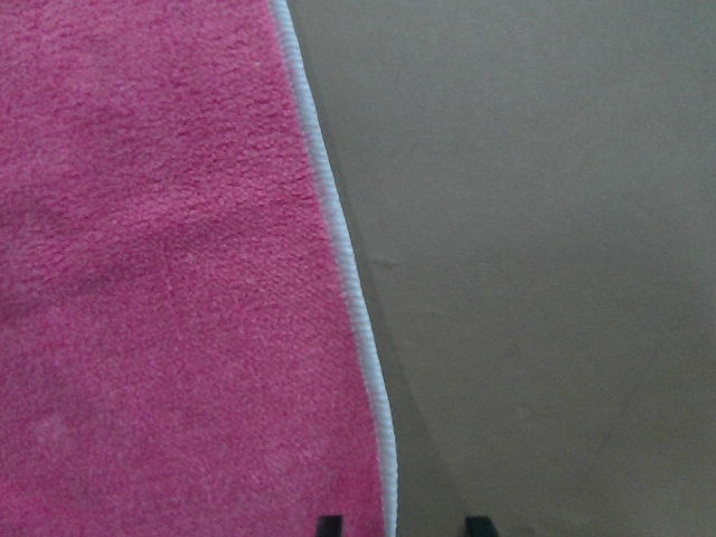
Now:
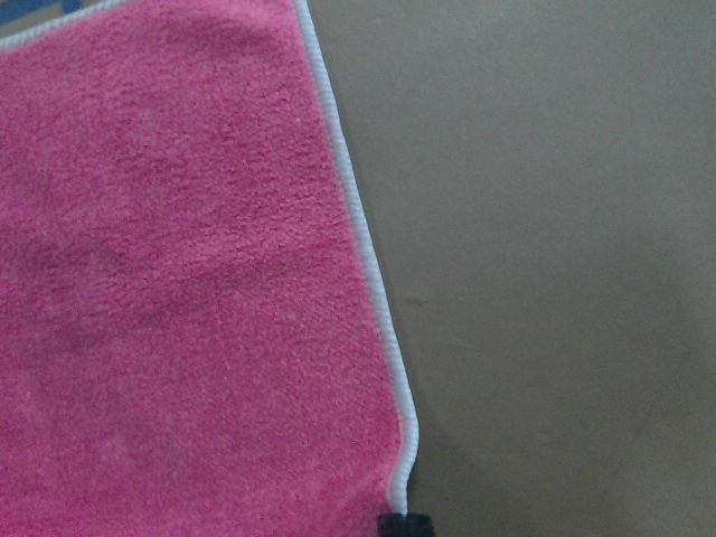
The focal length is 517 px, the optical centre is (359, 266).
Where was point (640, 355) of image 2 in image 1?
[627, 319]
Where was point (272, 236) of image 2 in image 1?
[228, 192]
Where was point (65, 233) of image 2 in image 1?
out of view
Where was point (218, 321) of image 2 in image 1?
[168, 286]
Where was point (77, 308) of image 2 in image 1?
[10, 273]
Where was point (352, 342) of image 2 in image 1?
[317, 308]
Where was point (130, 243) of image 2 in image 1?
[70, 201]
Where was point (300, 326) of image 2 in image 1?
[259, 290]
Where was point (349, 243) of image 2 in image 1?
[314, 199]
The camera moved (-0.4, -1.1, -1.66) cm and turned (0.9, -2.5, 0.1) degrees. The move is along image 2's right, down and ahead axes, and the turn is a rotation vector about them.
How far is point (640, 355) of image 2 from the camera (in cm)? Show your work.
Match in image 1: (627, 319)
Lens distortion: small
With the camera's turn undone = (627, 319) rotated by (-0.9, 2.5, -0.1) degrees = (657, 328)
Disparity in y = 328 - 355 = -27 px
Pixels from centre = 328 - 266 = 62 px
Depth = (focal length × move down - pixels from centre × move ahead) / disparity = (517 × (-1.1) - 62 × (-1.66)) / (-27) = (-568.7 - (-102.92)) / (-27) = -465.78 / (-27) = 17.3 cm
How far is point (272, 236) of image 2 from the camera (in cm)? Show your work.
Match in image 1: (228, 192)
Lens distortion: small
With the camera's turn undone = (228, 192) rotated by (-0.9, 2.5, -0.1) degrees = (252, 201)
Disparity in y = 201 - 236 = -35 px
Pixels from centre = 201 - 266 = -65 px
Depth = (focal length × move down - pixels from centre × move ahead) / disparity = (517 × (-1.1) - (-65) × (-1.66)) / (-35) = (-568.7 - 107.9) / (-35) = -676.6 / (-35) = 19.3 cm
